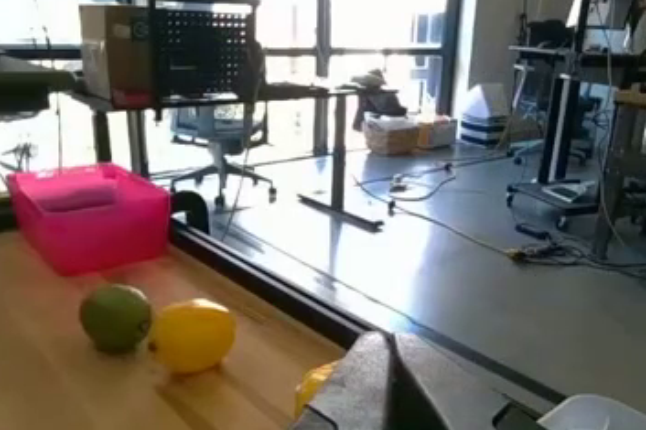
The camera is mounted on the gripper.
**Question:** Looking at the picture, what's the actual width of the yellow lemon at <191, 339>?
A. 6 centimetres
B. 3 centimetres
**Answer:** A

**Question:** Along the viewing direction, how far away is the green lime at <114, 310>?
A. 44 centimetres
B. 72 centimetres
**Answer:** A

